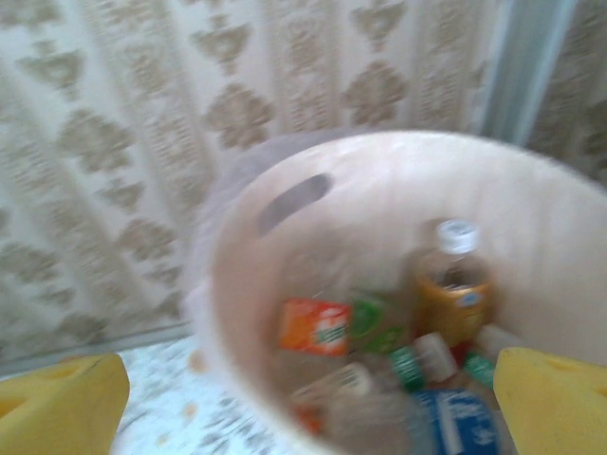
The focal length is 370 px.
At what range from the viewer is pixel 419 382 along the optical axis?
0.317 m

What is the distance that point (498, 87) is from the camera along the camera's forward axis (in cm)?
38.4

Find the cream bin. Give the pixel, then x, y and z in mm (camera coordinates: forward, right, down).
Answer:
(313, 190), at (329, 6, -33)

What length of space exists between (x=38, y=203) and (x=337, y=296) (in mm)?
329

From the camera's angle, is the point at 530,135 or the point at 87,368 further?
the point at 530,135

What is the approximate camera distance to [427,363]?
0.322 m

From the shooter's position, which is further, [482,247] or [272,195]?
[482,247]

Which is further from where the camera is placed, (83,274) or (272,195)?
(83,274)

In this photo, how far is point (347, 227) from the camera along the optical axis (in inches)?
14.60

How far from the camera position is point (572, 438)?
0.225 feet

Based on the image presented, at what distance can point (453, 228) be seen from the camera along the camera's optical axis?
32.1 cm

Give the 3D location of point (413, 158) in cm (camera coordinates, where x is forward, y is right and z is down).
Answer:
(32.6, 9.5, -6.0)

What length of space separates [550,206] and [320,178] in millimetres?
179

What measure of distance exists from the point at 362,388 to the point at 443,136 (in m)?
0.223

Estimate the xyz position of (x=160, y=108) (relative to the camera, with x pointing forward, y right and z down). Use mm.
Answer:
(346, -137, -112)

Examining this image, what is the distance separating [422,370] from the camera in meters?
0.321

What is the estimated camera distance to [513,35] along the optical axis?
0.350 meters

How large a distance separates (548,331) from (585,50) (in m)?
0.238
